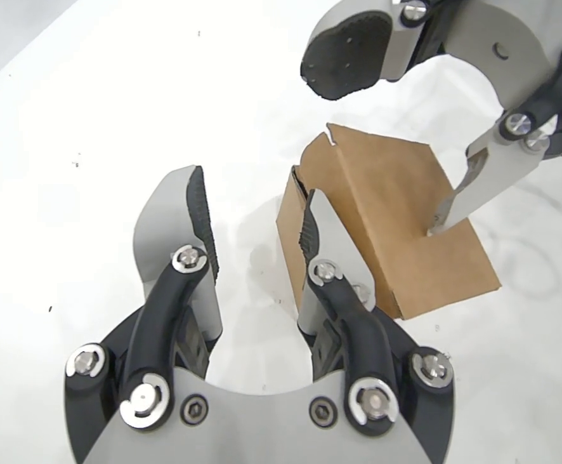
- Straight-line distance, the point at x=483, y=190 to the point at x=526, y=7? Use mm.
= 72
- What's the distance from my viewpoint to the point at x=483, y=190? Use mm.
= 118
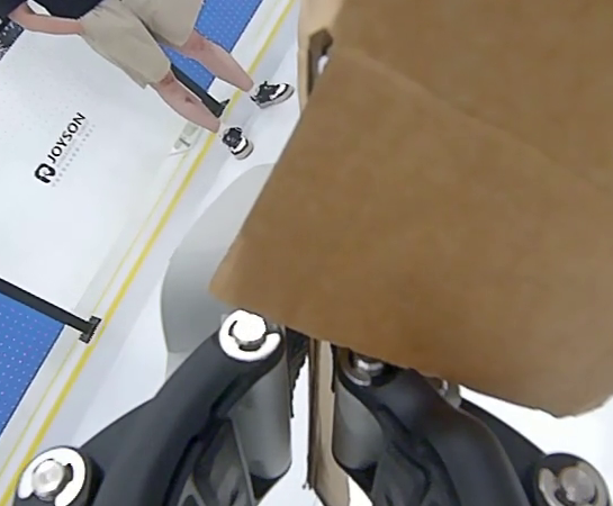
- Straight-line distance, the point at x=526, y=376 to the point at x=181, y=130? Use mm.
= 3061
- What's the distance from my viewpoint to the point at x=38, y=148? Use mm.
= 2488
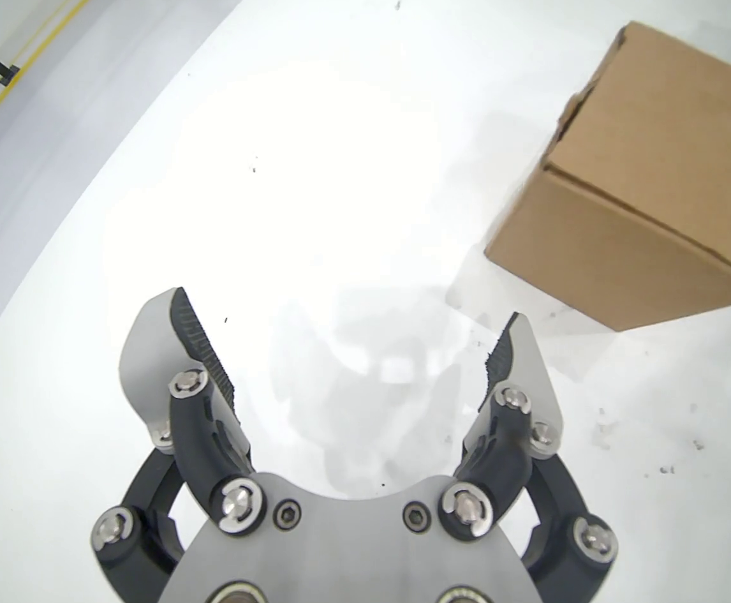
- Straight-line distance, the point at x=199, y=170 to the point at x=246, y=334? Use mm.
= 137
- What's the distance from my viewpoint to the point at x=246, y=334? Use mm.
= 190
